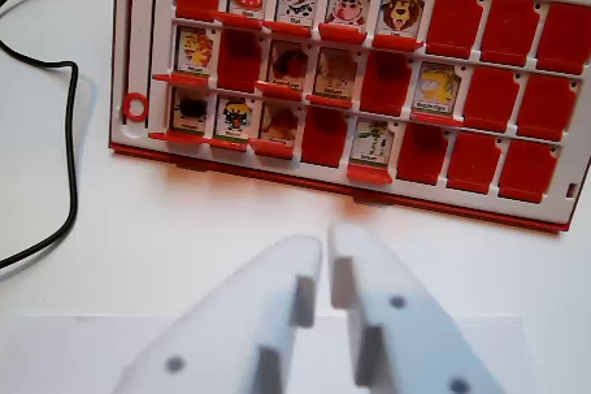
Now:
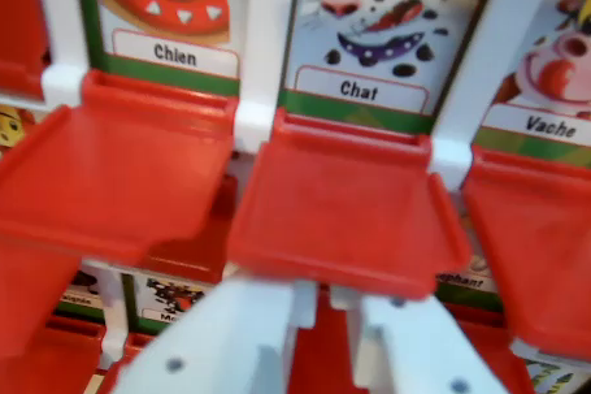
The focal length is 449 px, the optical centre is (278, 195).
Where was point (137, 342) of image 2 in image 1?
[214, 145]
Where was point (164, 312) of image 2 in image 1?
[227, 130]
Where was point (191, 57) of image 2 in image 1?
[251, 14]
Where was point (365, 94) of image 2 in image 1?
[296, 21]
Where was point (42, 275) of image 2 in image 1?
[197, 82]
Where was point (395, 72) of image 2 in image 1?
[303, 14]
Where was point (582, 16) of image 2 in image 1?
out of view
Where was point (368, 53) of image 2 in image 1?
[296, 10]
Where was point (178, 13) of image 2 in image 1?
[250, 2]
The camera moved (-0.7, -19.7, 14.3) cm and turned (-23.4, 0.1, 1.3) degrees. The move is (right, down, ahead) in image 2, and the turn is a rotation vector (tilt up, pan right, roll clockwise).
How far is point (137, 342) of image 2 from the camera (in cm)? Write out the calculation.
In image 1: (214, 145)
Lens distortion: small
With the camera's turn undone = (214, 145) rotated by (23.4, -0.1, -1.3) degrees = (200, -60)
Shift in y = -60 - 342 = -402 px
Pixels from centre = -60 - 195 = -255 px
Depth = (focal length · move down - pixels from centre · move ahead) / shift = (449 · (-19.7) - (-255) · 14.3) / (-402) = (-8845.3 - (-3646.5)) / (-402) = -5198.8 / (-402) = 12.9 cm
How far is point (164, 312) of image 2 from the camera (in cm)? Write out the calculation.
In image 1: (227, 130)
Lens distortion: small
With the camera's turn undone = (227, 130) rotated by (23.4, -0.1, -1.3) degrees = (214, -80)
Shift in y = -80 - 312 = -392 px
Pixels from centre = -80 - 195 = -275 px
Depth = (focal length · move down - pixels from centre · move ahead) / shift = (449 · (-19.7) - (-275) · 14.3) / (-392) = (-8845.3 - (-3932.5)) / (-392) = -4912.8 / (-392) = 12.5 cm
